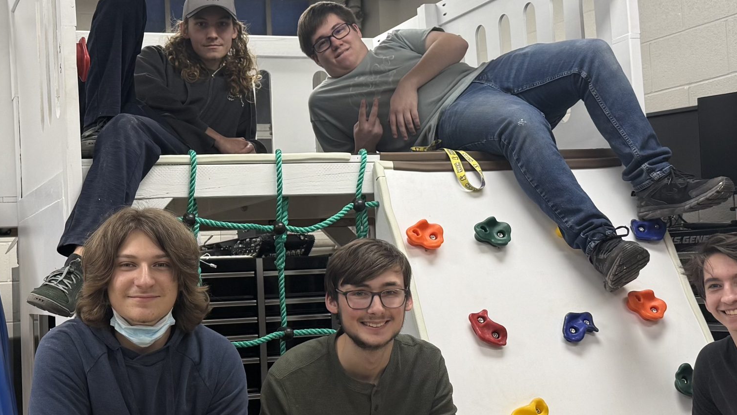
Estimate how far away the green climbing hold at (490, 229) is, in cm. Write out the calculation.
Opposite edges: (473, 231), (511, 231)
Real size ≈ 9.4 cm
Size in the image = 511 − 473 = 38 px
Focal length ≈ 1050 px
Distance from the camera = focal length × real size / size in the image = 1050 × 9.4 / 38 = 259.7 cm
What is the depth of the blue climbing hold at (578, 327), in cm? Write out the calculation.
Opposite edges: (562, 327), (597, 327)
Real size ≈ 8.2 cm
Size in the image = 597 − 562 = 35 px
Distance from the camera = focal length × real size / size in the image = 1050 × 8.2 / 35 = 246.0 cm
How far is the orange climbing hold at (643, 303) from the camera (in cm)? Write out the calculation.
Opposite edges: (626, 305), (667, 305)
Real size ≈ 9.9 cm
Size in the image = 667 − 626 = 41 px
Distance from the camera = focal length × real size / size in the image = 1050 × 9.9 / 41 = 253.5 cm
